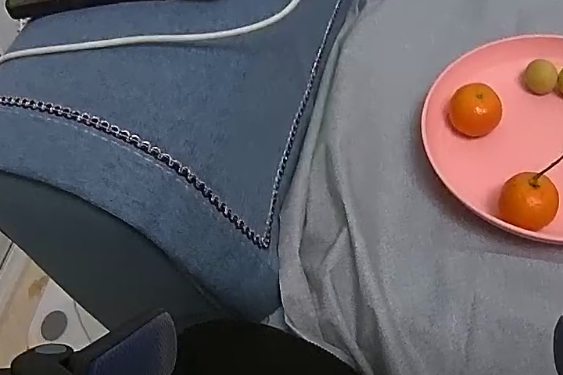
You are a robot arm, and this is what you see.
Question: How must the pink plate at (533, 133) translate in the camera frame (left/right, up/down, forward/back) to arrive where the orange at (472, 105) is? [centimeters] Roughly is fine. Use signs: + is left and up and forward. Return JSON.
Answer: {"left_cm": 5, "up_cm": 2, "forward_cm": -1}

Question: Is the orange at (472, 105) narrow enough to fit between the fingers when they open to 6.9 cm? Return JSON.
Answer: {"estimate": true}

